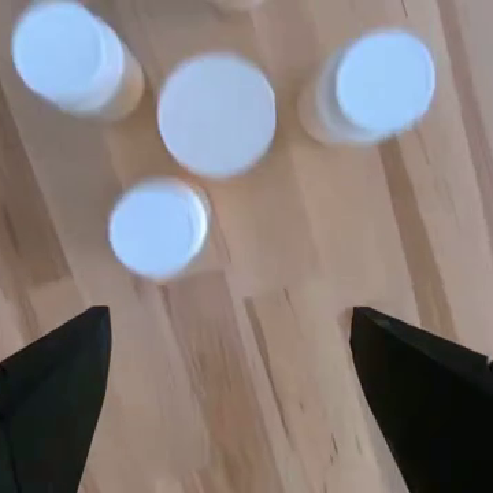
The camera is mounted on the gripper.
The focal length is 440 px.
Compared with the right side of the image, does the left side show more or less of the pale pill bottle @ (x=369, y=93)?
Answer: Less.
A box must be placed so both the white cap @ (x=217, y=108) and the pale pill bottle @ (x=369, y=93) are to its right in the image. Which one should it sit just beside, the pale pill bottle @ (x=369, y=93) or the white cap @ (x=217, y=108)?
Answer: The white cap.
